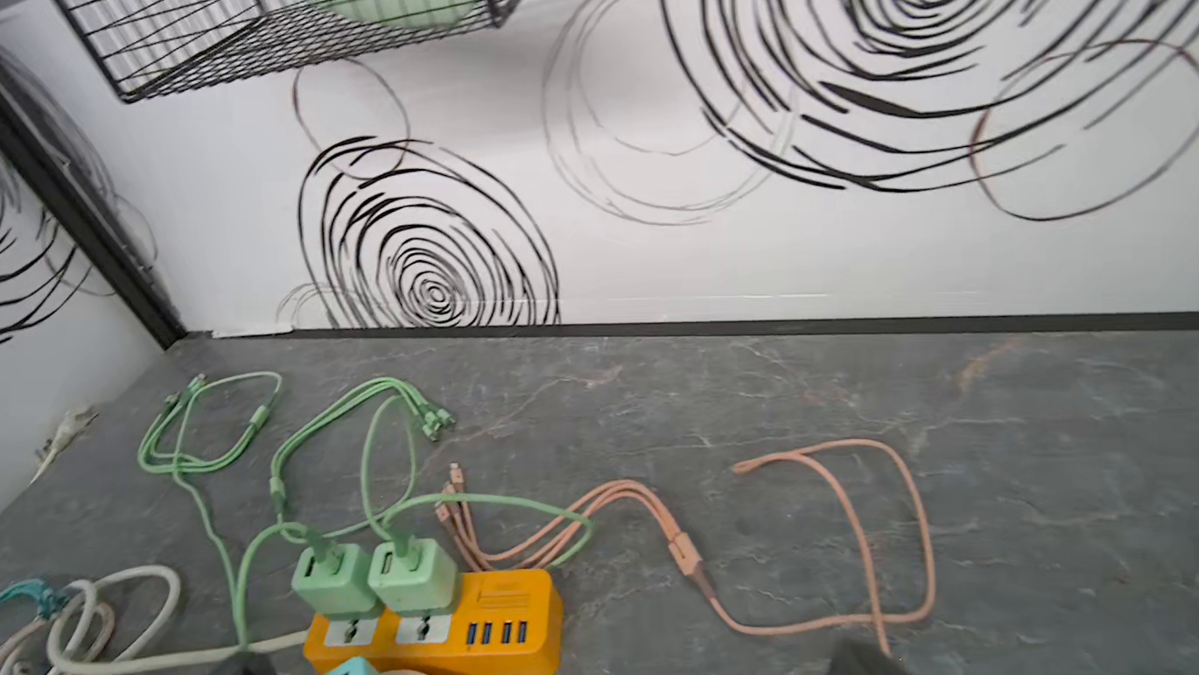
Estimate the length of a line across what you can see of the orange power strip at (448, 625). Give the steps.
Actual span ~ 16.4 cm
Opposite edges: (309, 628), (561, 623)
Apparent span = sqrt((561 - 309)**2 + (628 - 623)**2) = 252 px
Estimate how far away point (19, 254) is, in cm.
68.0
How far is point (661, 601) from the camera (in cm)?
36.1
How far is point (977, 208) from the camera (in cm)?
43.9
